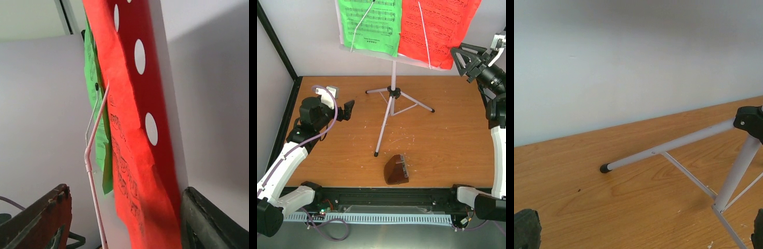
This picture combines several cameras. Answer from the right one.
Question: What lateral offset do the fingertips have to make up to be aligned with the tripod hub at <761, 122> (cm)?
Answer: right 13.0 centimetres

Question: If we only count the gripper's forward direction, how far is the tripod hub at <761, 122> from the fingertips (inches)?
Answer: 6.7 inches

